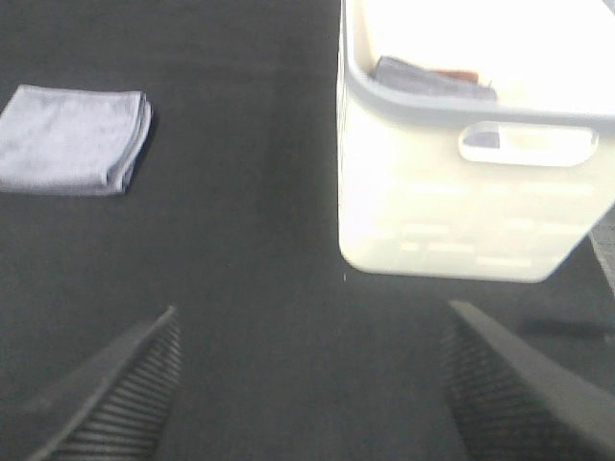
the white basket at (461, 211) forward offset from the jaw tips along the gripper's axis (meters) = 0.26
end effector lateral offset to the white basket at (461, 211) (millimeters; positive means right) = 131
